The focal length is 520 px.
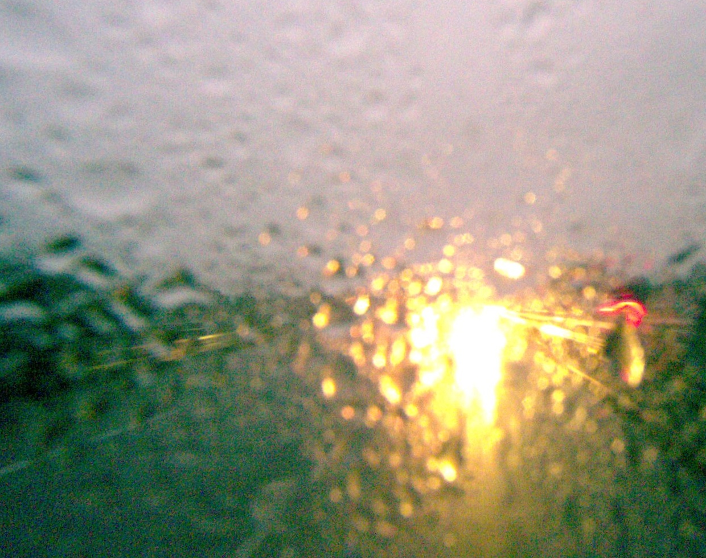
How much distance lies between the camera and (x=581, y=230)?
276 cm

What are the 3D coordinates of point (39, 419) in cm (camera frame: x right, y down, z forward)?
(-504, 239, 992)

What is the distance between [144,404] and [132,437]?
3129mm

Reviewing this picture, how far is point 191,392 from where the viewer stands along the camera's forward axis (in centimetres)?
1198

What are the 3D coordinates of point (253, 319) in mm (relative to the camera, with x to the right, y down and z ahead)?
(-6830, 3117, 40844)

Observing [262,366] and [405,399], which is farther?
[262,366]

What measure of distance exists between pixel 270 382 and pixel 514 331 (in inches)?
721

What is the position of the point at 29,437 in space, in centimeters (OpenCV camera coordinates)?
(-441, 229, 845)

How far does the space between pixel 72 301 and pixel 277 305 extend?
33.7m

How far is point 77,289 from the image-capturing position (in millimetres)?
22942

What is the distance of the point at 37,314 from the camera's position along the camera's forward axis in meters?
23.0

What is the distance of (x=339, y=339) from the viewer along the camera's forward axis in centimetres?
2828

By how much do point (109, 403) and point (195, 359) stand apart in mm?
8406

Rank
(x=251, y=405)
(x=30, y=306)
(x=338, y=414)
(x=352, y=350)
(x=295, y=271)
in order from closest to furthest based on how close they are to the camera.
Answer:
(x=338, y=414) < (x=251, y=405) < (x=352, y=350) < (x=30, y=306) < (x=295, y=271)

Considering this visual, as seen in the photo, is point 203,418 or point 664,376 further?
point 203,418

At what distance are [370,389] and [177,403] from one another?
141 inches

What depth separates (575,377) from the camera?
981cm

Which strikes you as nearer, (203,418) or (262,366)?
(203,418)

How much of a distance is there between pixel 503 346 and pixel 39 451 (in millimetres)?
13976

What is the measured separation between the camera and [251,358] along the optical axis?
19534mm

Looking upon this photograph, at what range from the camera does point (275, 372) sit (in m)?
14.8

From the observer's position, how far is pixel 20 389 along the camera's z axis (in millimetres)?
11639

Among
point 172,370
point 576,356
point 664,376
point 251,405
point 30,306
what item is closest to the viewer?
point 664,376
